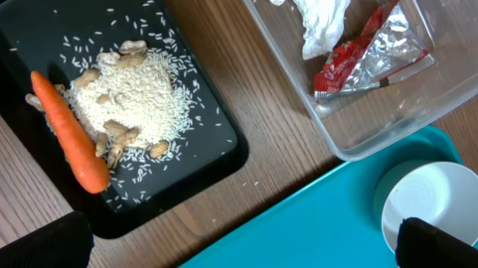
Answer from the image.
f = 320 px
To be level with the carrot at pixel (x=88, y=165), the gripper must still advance 20cm.
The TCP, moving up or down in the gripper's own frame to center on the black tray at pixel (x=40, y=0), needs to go 4cm up.
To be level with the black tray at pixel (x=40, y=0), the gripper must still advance 26cm.
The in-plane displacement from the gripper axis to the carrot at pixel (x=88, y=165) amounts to 16cm left and 11cm down.
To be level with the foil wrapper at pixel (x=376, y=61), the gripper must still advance 23cm.
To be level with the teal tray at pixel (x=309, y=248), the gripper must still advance 21cm.
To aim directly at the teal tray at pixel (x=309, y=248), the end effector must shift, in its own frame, down.
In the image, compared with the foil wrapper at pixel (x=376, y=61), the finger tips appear lower.
